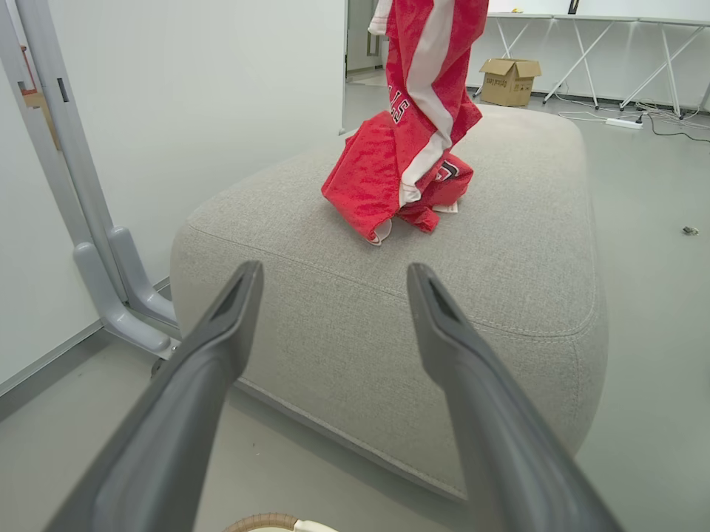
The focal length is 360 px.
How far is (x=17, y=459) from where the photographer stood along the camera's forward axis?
501 mm

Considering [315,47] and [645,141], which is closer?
[315,47]

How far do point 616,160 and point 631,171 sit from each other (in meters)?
0.128

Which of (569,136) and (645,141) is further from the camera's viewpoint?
(645,141)

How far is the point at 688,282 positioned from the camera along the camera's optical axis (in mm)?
1001

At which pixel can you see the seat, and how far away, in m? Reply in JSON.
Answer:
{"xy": [516, 258], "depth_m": 0.394}

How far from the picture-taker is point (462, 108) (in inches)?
13.37

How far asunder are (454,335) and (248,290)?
5.1 cm

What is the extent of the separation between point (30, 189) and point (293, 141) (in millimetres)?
759

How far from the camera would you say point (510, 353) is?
34.2 centimetres

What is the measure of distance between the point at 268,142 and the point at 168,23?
0.414 meters

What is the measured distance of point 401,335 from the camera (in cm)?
36.7

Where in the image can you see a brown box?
(509, 78)

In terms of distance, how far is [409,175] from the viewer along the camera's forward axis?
0.365 metres

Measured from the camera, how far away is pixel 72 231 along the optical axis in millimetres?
575

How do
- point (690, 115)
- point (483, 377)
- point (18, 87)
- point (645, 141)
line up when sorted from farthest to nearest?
point (690, 115) → point (645, 141) → point (18, 87) → point (483, 377)

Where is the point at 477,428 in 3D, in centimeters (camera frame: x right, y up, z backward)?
(2.3, -3.0, -6.9)

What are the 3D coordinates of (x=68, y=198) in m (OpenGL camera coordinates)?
(-0.479, 0.113, -0.556)

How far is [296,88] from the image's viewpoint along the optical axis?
1.077 m
